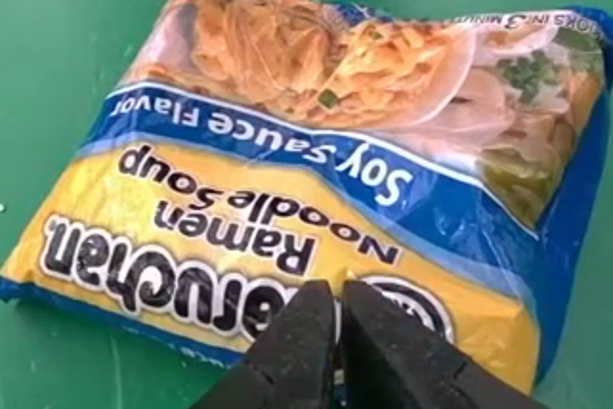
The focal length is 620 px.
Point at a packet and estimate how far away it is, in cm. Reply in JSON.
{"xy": [333, 142], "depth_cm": 14.0}
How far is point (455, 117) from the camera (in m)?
0.135
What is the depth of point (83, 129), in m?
0.205
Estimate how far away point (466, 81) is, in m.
0.138
